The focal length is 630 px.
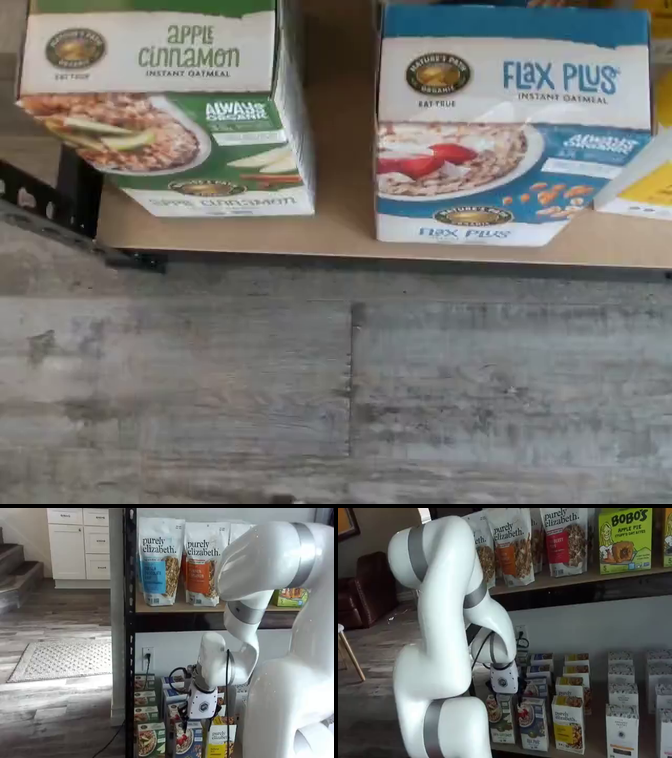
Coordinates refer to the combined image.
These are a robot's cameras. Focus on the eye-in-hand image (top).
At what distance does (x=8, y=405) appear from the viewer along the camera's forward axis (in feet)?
1.863

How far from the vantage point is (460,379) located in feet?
1.785

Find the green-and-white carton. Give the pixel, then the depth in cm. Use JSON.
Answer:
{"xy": [168, 106], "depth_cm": 30.3}

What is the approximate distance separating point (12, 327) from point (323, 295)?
283 millimetres

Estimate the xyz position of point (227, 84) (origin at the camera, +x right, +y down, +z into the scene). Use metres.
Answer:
(-0.055, -0.084, 0.298)

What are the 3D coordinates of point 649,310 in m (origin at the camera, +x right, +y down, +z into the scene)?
(0.260, 0.040, 0.545)

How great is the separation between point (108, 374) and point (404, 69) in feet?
1.338

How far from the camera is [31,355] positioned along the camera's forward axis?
0.574 meters

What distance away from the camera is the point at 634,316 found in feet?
1.788

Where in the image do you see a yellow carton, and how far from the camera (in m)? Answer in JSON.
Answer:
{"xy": [641, 180], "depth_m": 0.403}

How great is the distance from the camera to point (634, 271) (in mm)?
496

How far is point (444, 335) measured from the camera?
1.810ft

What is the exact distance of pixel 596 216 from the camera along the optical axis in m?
0.483

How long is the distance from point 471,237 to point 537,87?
17.1 cm

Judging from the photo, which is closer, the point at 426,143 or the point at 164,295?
the point at 426,143

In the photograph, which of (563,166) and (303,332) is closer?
(563,166)

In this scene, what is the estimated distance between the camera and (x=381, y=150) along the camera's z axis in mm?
311

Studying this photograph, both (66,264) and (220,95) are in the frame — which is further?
(66,264)

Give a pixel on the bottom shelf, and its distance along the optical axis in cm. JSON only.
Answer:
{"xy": [346, 237], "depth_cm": 49.1}

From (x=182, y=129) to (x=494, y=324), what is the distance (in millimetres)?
334
